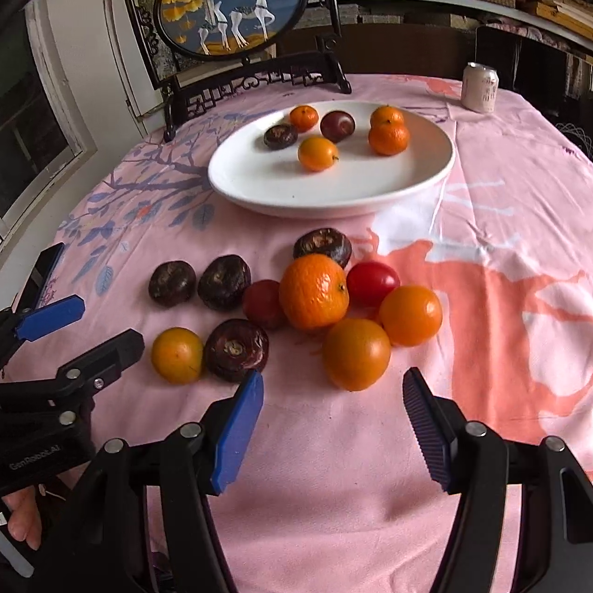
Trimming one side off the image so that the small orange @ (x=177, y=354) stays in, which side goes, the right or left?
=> right
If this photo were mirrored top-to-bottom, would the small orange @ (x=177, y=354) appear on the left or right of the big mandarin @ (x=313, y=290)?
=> left
